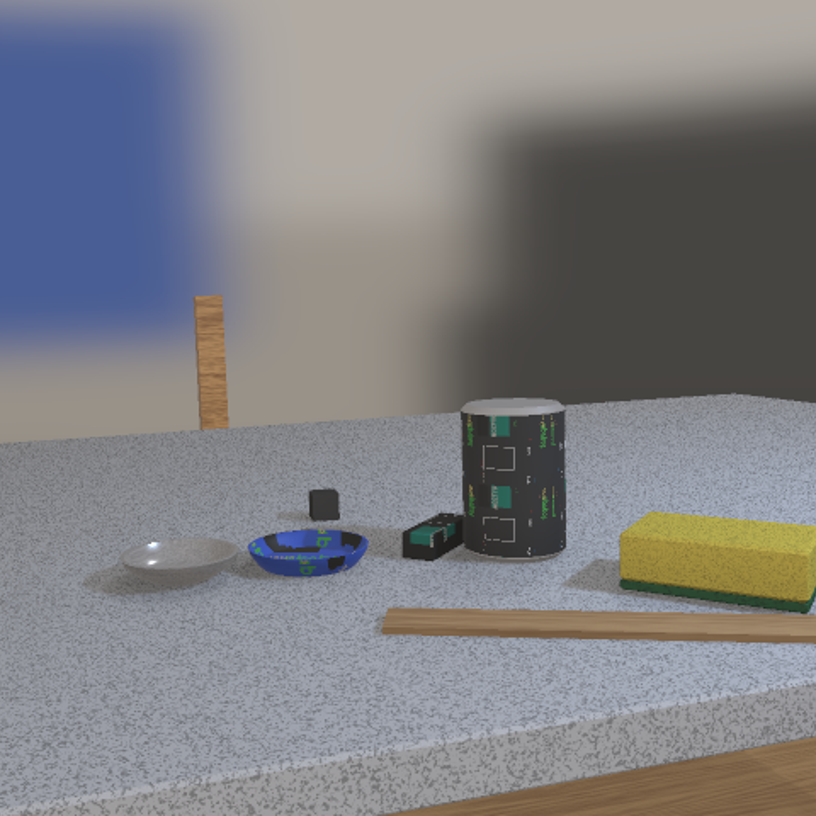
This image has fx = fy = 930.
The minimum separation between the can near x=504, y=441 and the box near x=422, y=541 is 0.6 centimetres.
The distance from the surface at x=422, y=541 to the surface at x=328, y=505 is 15.4 centimetres.
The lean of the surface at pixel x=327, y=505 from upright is 0 degrees.
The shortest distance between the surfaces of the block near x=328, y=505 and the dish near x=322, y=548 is 8.9 centimetres.
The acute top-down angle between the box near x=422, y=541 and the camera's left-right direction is 64 degrees.
